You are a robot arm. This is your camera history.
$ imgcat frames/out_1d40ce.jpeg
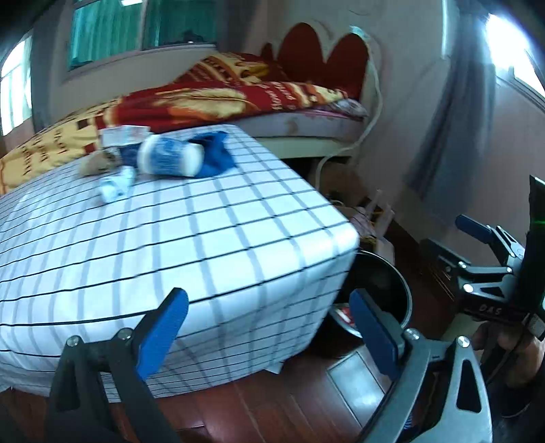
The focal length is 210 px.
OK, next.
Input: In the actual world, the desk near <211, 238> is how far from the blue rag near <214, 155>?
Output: Roughly 0.165 m in a straight line.
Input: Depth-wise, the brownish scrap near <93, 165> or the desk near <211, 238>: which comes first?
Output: The desk is closest.
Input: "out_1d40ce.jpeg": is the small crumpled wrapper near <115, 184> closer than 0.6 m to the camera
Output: Yes.
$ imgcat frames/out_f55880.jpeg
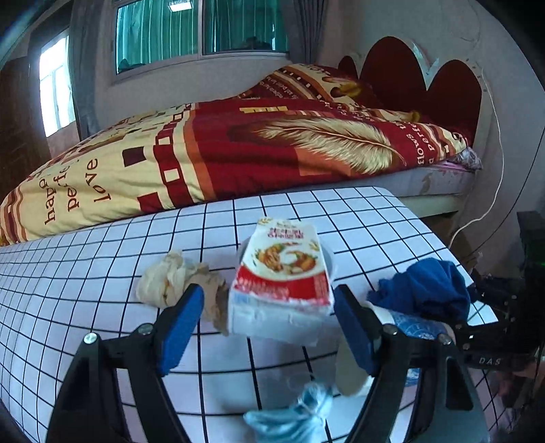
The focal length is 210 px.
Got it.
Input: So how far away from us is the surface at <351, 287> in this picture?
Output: Depth: 0.203 m.
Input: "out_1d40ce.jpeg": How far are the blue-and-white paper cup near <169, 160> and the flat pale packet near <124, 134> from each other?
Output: Roughly 0.105 m in a straight line.
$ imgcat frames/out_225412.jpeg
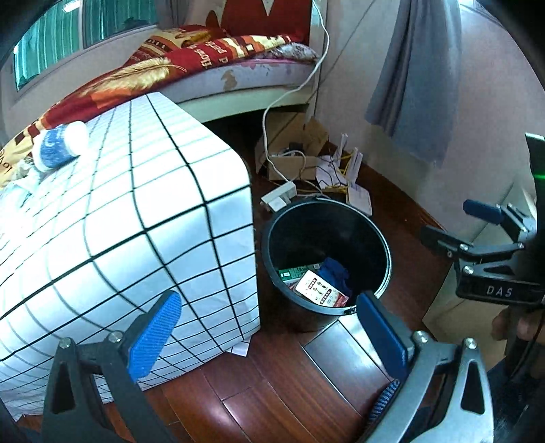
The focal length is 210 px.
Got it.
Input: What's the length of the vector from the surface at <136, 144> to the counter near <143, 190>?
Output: Straight line: 0.102 m.
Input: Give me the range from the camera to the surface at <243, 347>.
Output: Maybe 0.428 m.
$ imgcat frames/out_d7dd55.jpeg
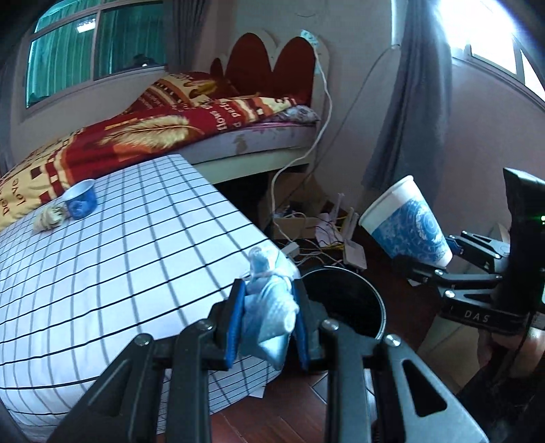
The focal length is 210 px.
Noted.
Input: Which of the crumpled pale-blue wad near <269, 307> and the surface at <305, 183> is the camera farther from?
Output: The surface at <305, 183> is further.
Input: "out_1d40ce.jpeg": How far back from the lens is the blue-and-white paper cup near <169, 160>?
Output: 0.269 m or so.
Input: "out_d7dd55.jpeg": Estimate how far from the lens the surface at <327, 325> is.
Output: 0.074 m.
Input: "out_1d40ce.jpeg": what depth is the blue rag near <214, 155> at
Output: I'd say 0.313 m.
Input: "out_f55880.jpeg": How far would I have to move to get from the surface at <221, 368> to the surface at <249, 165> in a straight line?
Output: 0.303 m
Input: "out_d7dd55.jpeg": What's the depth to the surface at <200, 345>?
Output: Roughly 0.061 m.
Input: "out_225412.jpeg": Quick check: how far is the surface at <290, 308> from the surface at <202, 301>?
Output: About 0.193 m.
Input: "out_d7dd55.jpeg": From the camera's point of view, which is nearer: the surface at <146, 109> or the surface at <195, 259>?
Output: That's the surface at <195, 259>.
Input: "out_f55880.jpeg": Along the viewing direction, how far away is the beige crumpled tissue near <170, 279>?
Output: The beige crumpled tissue near <170, 279> sits about 0.161 m away.
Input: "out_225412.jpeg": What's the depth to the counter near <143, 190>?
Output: 0.129 m.
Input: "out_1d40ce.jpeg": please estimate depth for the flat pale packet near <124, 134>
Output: 0.254 m, roughly.
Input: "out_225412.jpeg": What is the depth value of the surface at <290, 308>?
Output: Close to 0.350 m.
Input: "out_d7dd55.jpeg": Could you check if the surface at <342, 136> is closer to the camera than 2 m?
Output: Yes.
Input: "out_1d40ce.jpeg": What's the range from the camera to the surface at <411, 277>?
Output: 0.750 m from the camera.
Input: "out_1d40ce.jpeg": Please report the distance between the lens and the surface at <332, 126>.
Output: Looks like 0.834 m.
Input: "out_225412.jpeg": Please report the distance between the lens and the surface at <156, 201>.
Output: Estimated at 0.125 m.
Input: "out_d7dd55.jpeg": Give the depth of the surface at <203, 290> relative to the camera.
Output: Approximately 0.192 m.
